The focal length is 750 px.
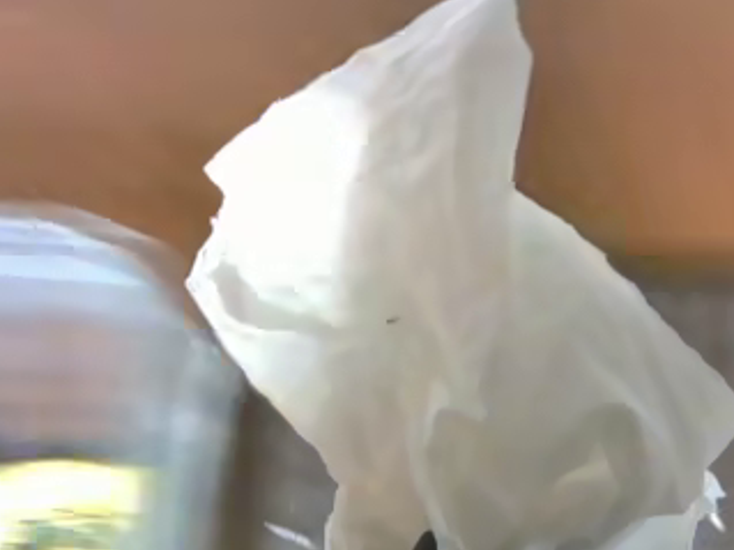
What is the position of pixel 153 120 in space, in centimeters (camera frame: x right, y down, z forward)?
(-8.4, -6.1, 31.7)

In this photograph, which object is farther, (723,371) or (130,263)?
(130,263)

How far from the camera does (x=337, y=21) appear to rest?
1.051 feet

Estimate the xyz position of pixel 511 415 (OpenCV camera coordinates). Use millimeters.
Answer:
(18, 17, 88)

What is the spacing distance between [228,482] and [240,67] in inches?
6.47

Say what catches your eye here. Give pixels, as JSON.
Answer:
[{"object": "crumpled white paper", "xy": [461, 337]}]

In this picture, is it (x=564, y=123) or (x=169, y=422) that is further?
(x=564, y=123)

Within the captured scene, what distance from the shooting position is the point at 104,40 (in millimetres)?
328

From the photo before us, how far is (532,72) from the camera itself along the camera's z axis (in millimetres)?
307

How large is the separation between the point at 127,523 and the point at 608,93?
9.71 inches

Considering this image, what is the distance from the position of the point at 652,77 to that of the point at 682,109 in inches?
0.73

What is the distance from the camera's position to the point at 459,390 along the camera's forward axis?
9.0cm

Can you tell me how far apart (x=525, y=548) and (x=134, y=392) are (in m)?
0.227

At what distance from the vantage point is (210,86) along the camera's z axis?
31.9 centimetres

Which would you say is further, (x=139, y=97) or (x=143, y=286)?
(x=139, y=97)

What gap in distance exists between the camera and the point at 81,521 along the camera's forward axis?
0.277 metres

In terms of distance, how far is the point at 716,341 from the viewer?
0.269 metres

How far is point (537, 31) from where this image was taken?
0.312m
